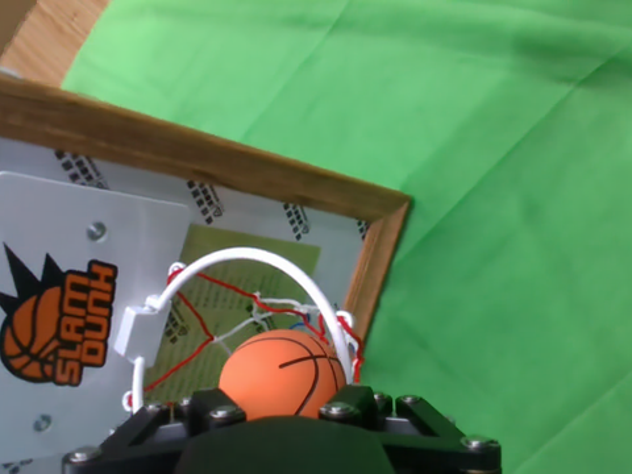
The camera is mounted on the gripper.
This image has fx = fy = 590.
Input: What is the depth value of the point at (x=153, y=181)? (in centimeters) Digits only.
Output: 34.4
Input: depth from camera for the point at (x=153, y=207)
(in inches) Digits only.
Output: 13.6
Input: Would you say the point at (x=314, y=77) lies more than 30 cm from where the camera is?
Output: yep
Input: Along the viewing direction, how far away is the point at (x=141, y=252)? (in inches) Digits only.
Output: 13.6
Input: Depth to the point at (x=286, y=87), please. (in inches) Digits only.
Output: 20.9
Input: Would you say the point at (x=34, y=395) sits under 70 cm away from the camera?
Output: yep
